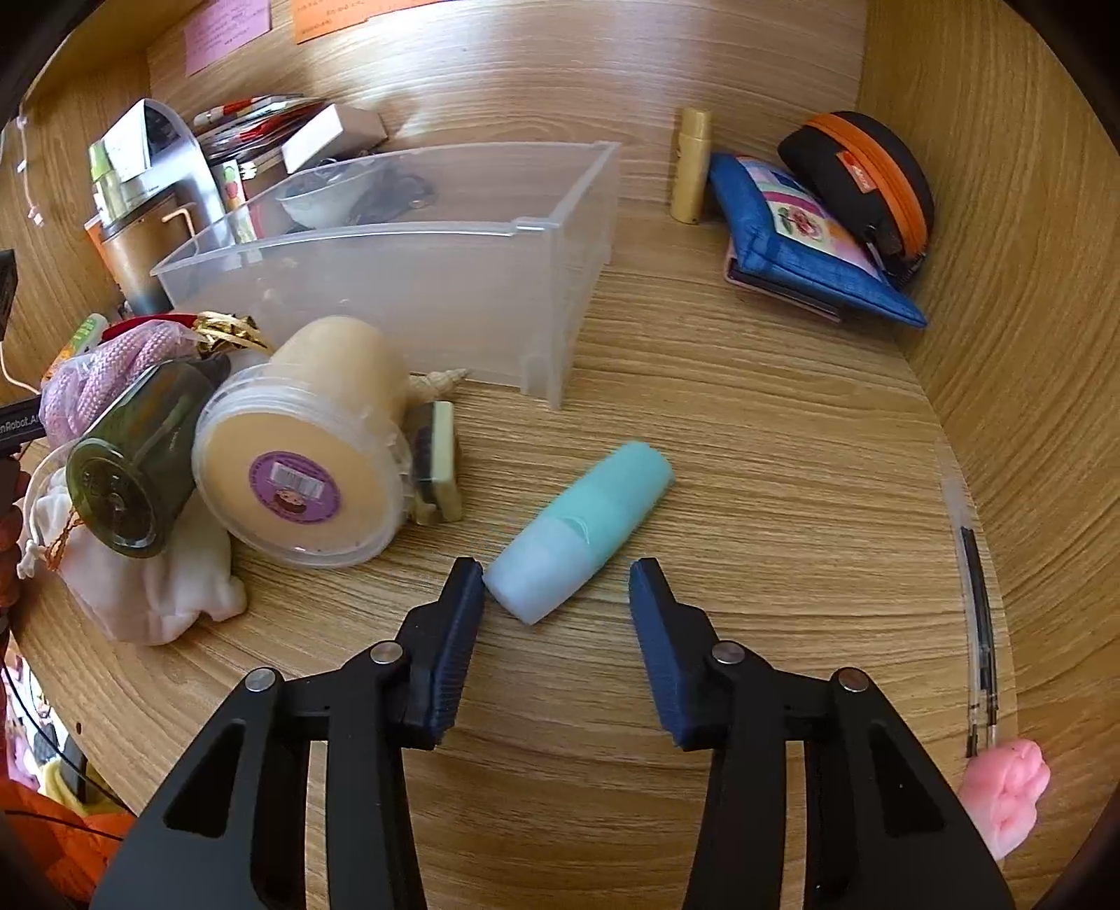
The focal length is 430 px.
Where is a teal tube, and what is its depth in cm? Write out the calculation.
Location: (582, 526)
Edge pixels: (552, 501), (610, 558)
Size in the image = sqrt((610 - 552)^2 + (558 - 501)^2) = 81 px
Real size: about 2.3 cm
Distance = focal length * real size / size in the image = 430 * 2.3 / 81 = 12.2 cm
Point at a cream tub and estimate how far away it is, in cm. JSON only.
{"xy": [309, 477], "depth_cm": 10.3}
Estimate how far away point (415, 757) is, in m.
0.094
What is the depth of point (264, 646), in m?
0.111
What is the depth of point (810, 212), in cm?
18.7
